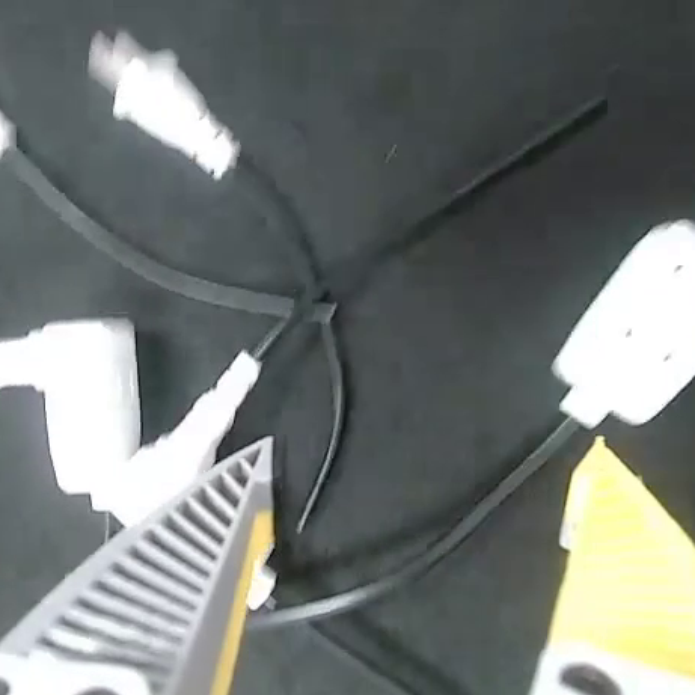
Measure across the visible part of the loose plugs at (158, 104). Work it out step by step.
Actual size ≈ 5.5 cm
Endpoints: (111, 39), (208, 172)
Size in the image = √((208 - 111)² + (172 - 39)²) = 165 px
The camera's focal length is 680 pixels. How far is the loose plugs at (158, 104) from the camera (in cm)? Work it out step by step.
Depth = focal length · actual size / size in the image = 680 · 5.5 / 165 = 22.7 cm
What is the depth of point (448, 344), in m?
0.212
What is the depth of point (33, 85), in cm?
23.0
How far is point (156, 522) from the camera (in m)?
0.102
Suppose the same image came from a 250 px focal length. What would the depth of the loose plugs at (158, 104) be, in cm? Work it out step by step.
Depth = focal length · actual size / size in the image = 250 · 5.5 / 165 = 8.3 cm
